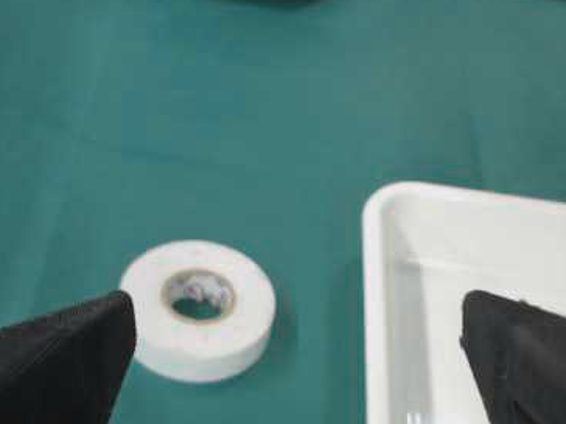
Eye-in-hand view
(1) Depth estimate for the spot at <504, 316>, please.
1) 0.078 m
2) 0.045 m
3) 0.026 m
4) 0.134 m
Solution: 4
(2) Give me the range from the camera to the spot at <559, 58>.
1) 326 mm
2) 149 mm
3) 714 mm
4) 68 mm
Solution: 3
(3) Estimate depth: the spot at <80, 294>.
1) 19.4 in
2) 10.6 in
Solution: 1
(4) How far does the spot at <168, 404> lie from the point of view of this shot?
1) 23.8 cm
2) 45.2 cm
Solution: 2
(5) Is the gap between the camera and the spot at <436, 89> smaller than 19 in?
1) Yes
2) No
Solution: 2
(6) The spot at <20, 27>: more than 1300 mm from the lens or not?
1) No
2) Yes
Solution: 1
